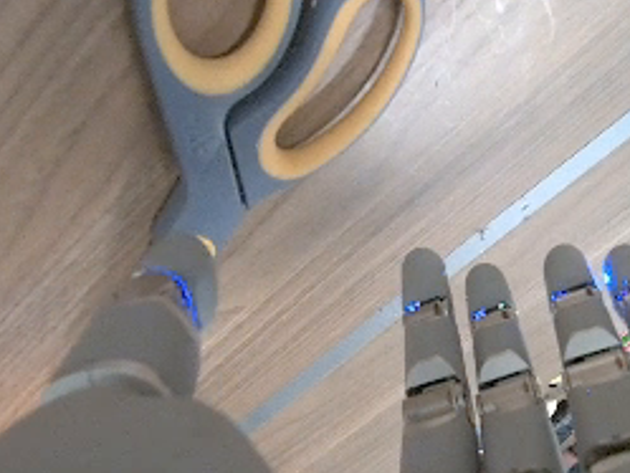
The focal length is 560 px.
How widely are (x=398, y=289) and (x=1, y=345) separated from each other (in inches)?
6.91

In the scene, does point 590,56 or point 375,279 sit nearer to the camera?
point 590,56

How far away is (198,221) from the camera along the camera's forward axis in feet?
0.646

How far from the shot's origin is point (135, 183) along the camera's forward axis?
196 millimetres

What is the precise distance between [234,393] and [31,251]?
13.4 cm

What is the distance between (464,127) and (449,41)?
3.8cm

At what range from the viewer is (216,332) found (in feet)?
0.856

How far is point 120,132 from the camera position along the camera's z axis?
183 mm

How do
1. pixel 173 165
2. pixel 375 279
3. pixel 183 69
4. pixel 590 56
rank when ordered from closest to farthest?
pixel 183 69, pixel 173 165, pixel 590 56, pixel 375 279

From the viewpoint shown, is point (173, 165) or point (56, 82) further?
point (173, 165)

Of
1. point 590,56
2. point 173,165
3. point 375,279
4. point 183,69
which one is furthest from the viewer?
point 375,279

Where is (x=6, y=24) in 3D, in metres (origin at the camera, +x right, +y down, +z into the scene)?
(-0.073, -0.045, 0.155)

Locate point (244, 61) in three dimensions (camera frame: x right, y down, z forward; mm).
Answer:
(-18, -43, 169)

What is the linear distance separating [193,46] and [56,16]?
3.3 centimetres

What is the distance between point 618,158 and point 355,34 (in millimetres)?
175

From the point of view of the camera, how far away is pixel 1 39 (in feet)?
0.515

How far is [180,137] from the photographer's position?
0.581 ft

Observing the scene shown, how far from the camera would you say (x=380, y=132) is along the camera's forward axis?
0.218 m

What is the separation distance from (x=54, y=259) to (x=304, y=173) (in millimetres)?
90

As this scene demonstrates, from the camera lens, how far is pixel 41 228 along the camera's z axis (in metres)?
0.195

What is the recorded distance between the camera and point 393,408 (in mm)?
394

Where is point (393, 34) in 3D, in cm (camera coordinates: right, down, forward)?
(2.6, -5.7, 19.0)

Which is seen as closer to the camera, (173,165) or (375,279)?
(173,165)
